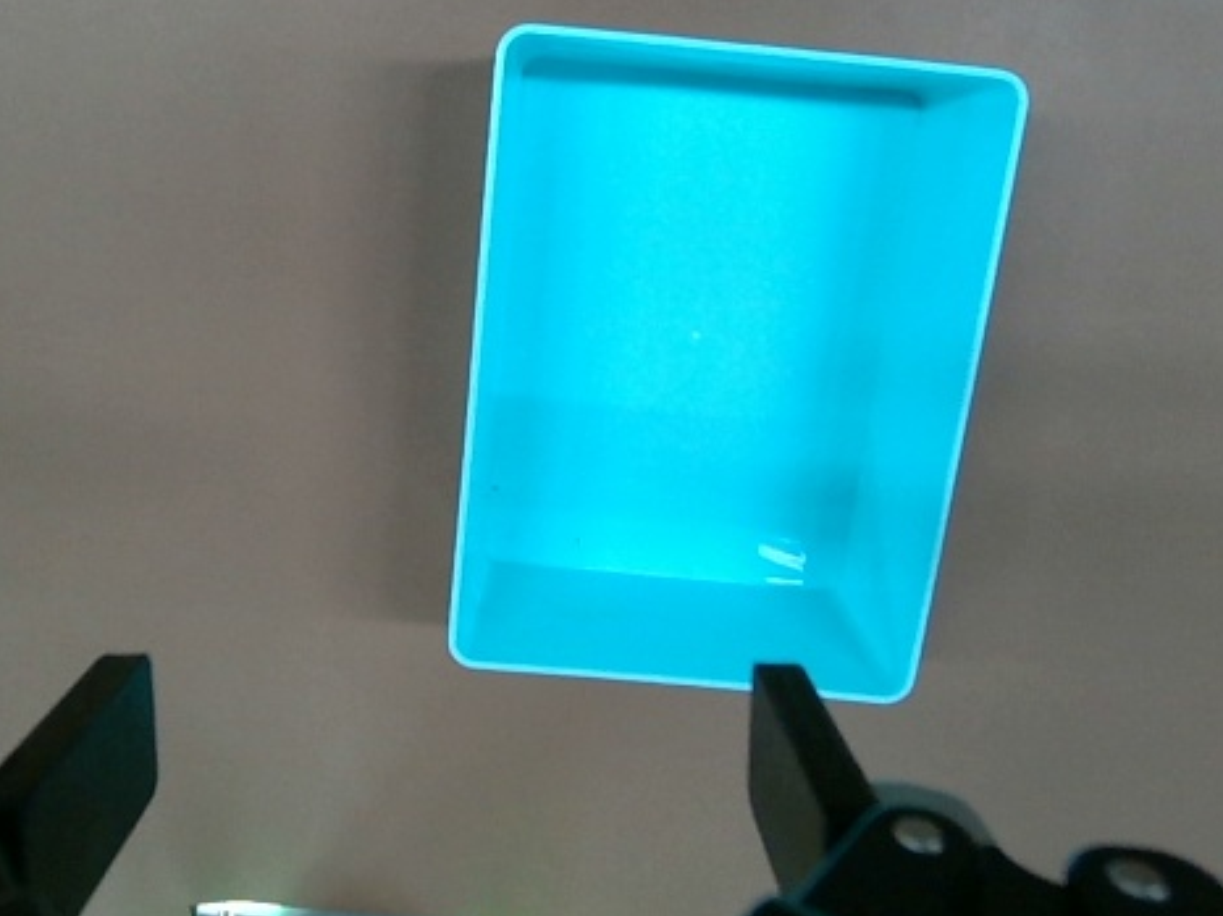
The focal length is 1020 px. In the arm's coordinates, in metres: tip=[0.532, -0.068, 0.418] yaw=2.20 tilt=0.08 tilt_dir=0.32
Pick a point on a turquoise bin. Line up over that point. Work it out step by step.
Turquoise bin: at (741, 240)
Going straight down, the gripper lands at: (519, 280)
Offset right in the picture ≈ 0.119 m
Offset up in the picture ≈ 0.021 m
Picture right, in the arm's axes = (cos(yaw), sin(yaw)) = (cos(2.20), sin(2.20)) = (-0.589, 0.808)
Picture up, in the arm's axes = (-sin(yaw), cos(yaw)) = (-0.808, -0.589)
Move = offset right × picture right + offset up × picture up = 0.119 × (-0.589, 0.808) + 0.021 × (-0.808, -0.589) = (-0.087, 0.084) m
New position = tip + move = (0.532, -0.068) + (-0.087, 0.084) = (0.445, 0.016) m
Distance to move = √((-0.087)² + 0.084²) = 0.121 m
Lined up before moving (within 0.02 m)? 0.121 ≥ 0.02, so no
